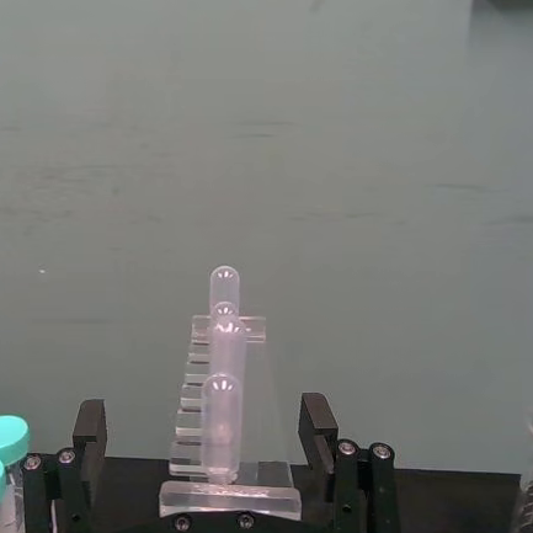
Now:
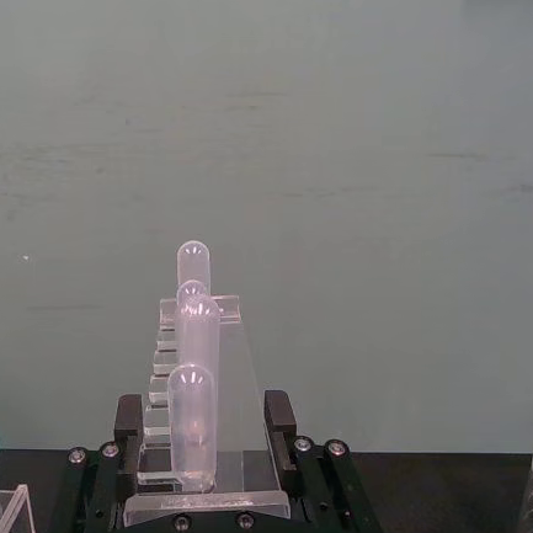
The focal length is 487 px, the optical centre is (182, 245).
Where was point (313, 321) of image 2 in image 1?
[317, 342]
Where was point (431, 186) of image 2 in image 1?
[434, 215]
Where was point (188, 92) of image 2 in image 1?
[204, 120]
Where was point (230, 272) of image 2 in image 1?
[239, 292]
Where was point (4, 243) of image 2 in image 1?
[22, 257]
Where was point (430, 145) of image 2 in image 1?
[433, 176]
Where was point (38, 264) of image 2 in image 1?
[54, 278]
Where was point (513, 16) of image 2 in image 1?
[514, 58]
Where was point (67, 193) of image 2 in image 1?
[84, 212]
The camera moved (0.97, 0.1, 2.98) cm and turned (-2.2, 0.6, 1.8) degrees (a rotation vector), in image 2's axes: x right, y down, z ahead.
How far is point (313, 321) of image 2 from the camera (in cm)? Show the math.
Same point in image 1: (317, 342)
Lens distortion: small
Without the rotation = (317, 342) rotated by (2.2, -0.6, -1.8) degrees = (313, 318)
Shift in y = 318 - 321 = -3 px, too small to triangulate
Estimated depth: about 75.8 cm
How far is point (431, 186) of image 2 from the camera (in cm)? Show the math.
Same point in image 1: (434, 215)
Lens distortion: small
Without the rotation = (434, 215) rotated by (2.2, -0.6, -1.8) degrees = (427, 189)
Shift in x = 427 - 431 = -4 px, too small to triangulate
Estimated depth: about 67.1 cm
